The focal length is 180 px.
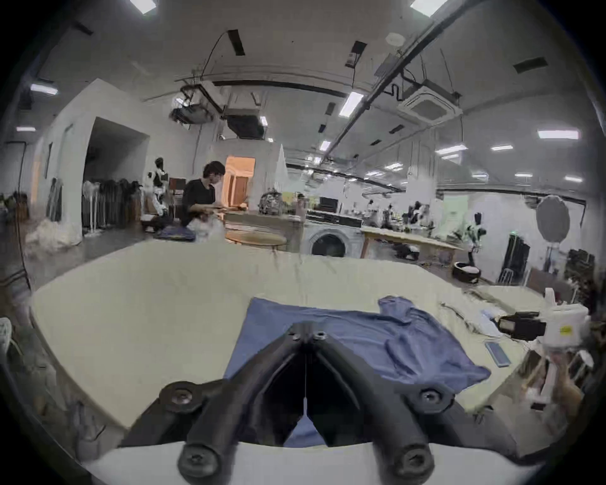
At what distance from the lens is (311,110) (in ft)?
22.001

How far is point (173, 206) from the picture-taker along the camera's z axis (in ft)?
14.904

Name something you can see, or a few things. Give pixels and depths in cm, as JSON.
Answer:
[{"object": "shirt", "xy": [376, 340], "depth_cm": 43.8}]

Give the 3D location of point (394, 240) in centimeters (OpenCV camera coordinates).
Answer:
(102.3, -2.6, 185.2)

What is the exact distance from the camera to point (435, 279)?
40.27 inches

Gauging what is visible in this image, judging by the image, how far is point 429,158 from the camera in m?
5.707

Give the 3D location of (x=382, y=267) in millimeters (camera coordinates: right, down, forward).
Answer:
(544, 168, 1152)

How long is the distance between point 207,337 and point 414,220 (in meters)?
4.993

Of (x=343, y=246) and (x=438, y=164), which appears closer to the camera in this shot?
(x=343, y=246)

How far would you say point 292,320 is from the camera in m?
0.491

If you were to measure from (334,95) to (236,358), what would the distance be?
504.2 cm

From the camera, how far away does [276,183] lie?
22.542 feet

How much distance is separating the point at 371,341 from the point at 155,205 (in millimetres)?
4224

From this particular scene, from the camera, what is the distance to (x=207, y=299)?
1.620 ft

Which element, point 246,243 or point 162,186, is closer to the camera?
point 246,243

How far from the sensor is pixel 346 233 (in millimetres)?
1791

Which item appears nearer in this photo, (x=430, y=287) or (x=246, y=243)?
(x=430, y=287)

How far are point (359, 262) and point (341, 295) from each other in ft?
1.832
